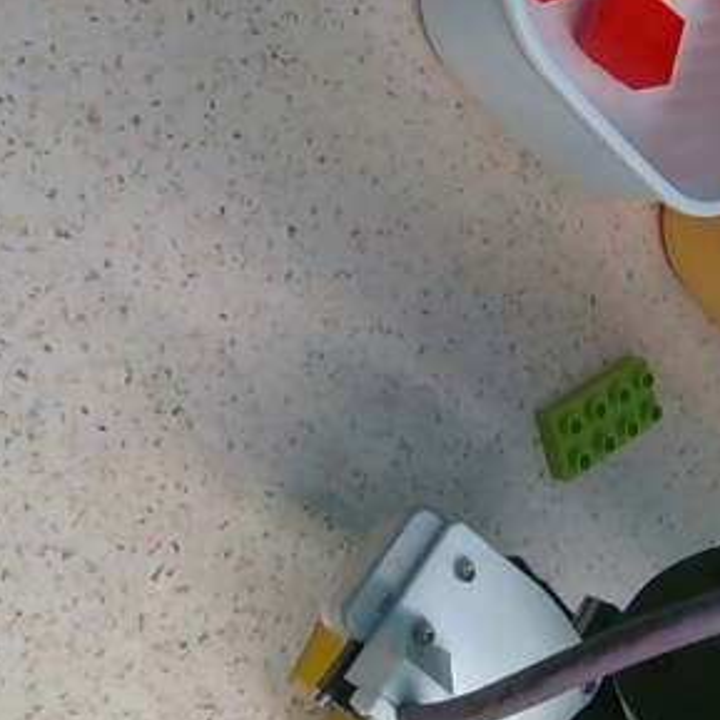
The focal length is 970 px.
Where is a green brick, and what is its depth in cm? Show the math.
Location: (594, 414)
Opposite edges: (579, 385), (617, 449)
Size in the image = sqrt((617 - 579)**2 + (449 - 385)**2) = 74 px
Physical size ~ 3.3 cm
Distance = focal length * physical size / size in the image = 970 * 3.3 / 74 = 43.3 cm
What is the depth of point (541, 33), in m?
0.404
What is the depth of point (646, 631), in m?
0.196
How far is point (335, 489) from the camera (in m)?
0.356
